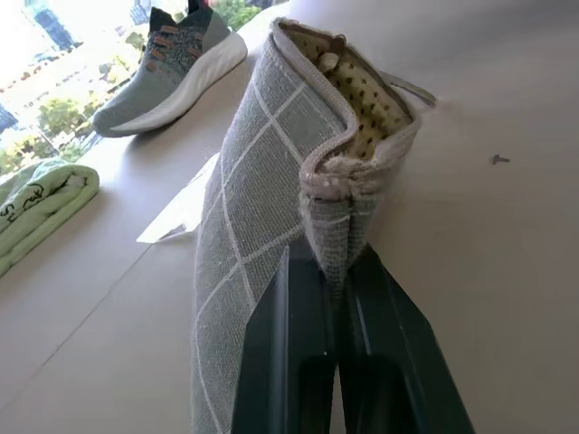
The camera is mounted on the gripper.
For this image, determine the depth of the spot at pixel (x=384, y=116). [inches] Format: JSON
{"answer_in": 5}
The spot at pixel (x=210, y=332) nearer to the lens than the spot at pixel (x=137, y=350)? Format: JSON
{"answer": true}
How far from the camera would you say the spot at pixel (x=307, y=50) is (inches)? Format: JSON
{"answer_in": 5}
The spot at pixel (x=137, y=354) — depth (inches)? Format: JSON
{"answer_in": 7}
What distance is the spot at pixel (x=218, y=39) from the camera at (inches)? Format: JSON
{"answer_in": 18}
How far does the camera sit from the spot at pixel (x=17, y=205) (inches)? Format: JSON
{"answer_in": 13}
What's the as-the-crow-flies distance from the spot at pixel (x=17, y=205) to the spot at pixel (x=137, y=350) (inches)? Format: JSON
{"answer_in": 10}
